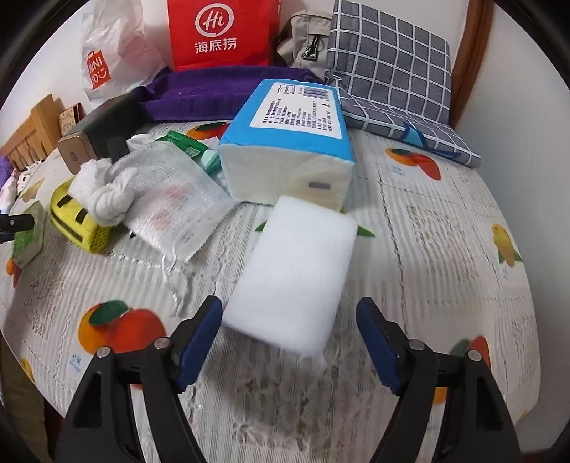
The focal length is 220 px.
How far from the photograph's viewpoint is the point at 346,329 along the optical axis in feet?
0.398

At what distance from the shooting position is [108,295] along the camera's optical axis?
116mm

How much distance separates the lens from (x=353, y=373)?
0.349 ft

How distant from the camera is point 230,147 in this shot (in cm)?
12.6

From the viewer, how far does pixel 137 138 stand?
0.561 ft

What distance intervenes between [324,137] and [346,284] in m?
0.099

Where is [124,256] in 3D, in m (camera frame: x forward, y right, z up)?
(0.134, -0.126, -0.011)

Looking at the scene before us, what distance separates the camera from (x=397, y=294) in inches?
5.33

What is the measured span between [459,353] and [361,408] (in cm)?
8.6

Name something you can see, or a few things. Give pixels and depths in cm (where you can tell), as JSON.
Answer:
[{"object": "white foam block", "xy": [295, 274], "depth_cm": 11.8}, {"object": "blue tissue pack", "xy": [288, 142], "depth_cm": 12.7}, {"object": "white knotted cloth", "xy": [106, 192], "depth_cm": 10.6}, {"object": "yellow pouch", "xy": [76, 221]}, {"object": "grey checked cushion", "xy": [392, 71], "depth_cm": 27.8}, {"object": "clear mesh bag", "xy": [171, 199]}]

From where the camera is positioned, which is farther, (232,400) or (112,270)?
(112,270)

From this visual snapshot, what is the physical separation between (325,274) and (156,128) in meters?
0.306

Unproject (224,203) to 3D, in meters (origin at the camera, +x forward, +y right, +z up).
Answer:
(0.167, -0.051, 0.030)

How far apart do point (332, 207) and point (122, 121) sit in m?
0.302

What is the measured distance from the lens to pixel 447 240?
16.8 cm

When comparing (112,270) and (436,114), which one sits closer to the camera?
(112,270)

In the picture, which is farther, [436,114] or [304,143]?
[436,114]

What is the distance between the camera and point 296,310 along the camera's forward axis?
108mm
